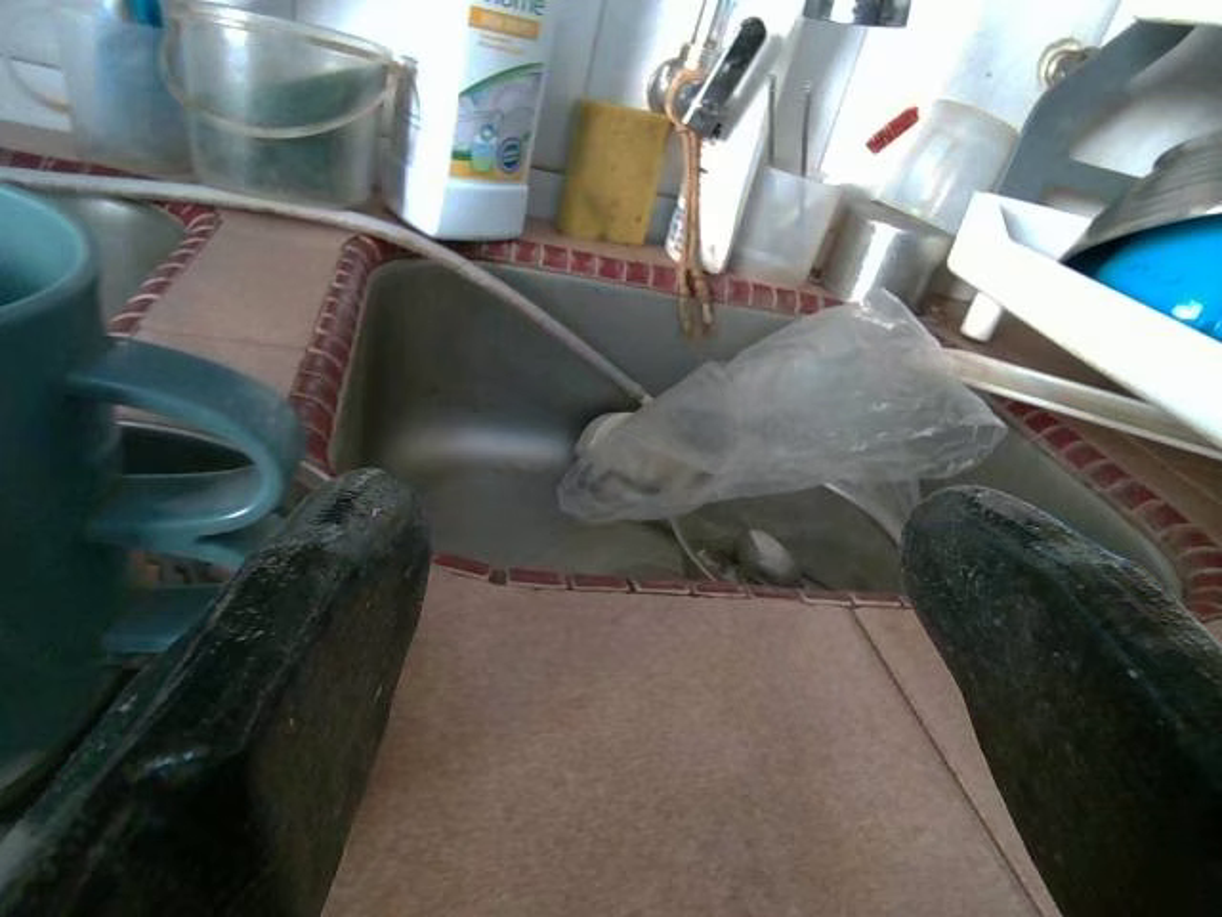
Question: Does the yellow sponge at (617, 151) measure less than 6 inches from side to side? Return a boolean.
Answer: True

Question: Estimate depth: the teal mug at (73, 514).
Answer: 4.6 inches

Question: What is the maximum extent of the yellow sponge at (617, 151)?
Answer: 3.5 inches

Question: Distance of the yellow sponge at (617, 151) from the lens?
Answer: 20.8 inches

